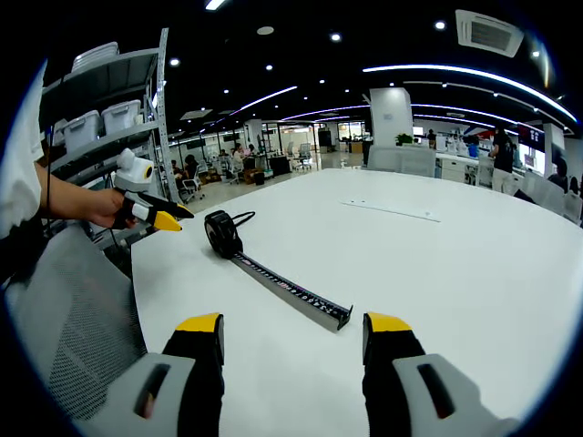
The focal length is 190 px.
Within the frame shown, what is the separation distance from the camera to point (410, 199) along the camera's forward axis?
0.524 meters

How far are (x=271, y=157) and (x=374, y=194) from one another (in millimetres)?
4951

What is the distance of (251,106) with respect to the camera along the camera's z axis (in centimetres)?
511.9

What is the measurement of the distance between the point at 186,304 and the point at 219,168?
580.5cm

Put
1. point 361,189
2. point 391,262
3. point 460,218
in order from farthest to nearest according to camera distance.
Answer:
point 361,189
point 460,218
point 391,262

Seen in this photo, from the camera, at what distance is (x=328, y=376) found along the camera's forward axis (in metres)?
0.138

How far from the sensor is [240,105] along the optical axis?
15.882ft

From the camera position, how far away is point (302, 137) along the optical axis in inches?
207.13

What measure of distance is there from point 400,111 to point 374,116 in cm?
75.8

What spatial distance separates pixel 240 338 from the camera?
189 mm

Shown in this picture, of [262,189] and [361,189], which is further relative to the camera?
[262,189]

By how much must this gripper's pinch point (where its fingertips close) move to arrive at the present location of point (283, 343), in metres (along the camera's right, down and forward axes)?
(-0.016, 0.066, 0.055)

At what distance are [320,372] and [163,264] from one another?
383mm

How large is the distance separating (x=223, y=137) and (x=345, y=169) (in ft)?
17.863

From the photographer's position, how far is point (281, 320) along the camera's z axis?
0.697 feet

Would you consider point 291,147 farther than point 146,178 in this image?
Yes

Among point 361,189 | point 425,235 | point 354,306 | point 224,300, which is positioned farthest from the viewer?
point 361,189

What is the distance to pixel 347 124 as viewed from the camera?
5065mm

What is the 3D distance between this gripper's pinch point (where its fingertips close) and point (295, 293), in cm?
11.5

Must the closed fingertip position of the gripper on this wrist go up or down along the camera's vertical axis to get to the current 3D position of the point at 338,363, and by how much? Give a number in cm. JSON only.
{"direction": "down", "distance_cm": 7.2}

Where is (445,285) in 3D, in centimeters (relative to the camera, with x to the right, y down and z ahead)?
(21.7, 8.6, 20.4)

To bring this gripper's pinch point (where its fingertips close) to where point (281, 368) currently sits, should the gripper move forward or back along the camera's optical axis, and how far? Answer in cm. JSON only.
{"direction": "forward", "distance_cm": 2.6}

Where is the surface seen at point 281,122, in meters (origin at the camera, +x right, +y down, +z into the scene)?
(-0.402, -3.090, 5.200)

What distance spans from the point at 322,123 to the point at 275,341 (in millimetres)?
6060

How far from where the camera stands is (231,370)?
0.490 ft

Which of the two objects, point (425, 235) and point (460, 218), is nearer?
point (425, 235)

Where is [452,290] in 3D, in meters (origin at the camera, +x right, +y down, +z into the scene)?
(0.221, 0.092, 0.191)
